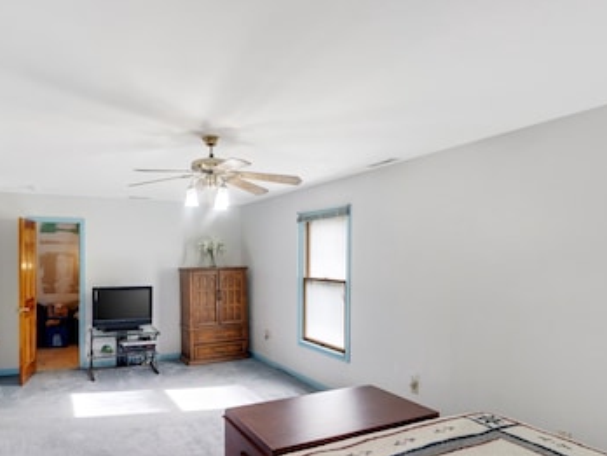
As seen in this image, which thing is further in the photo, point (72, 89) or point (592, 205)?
point (592, 205)

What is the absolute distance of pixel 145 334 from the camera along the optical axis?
203 inches

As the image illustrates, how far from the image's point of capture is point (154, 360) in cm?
532

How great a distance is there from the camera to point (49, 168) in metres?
3.53

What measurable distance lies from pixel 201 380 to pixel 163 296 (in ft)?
5.00

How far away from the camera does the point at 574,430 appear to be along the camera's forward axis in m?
2.66

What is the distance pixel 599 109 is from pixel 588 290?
1.05 metres

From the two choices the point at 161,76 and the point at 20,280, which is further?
the point at 20,280

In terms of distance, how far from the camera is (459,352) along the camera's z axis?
10.9 ft

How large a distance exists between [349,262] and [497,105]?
2.25m

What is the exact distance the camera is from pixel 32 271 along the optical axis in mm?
4681

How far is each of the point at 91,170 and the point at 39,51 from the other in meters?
2.30

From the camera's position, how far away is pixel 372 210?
4.20 m

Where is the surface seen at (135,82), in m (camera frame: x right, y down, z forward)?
(-0.84, -0.70, 1.91)

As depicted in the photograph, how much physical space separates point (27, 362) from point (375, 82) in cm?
493

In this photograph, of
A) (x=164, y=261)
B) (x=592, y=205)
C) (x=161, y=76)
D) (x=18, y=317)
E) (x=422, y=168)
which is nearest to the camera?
(x=161, y=76)

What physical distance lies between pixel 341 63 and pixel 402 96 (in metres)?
0.57

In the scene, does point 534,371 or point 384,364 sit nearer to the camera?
point 534,371

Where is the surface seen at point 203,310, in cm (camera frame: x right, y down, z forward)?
(-149, 120, 556)

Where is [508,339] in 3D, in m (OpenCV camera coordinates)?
(1.39, 0.81, 3.04)

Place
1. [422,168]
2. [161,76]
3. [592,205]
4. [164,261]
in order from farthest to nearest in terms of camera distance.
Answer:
[164,261] > [422,168] > [592,205] > [161,76]

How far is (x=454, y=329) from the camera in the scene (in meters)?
3.39

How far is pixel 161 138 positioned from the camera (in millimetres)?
2775
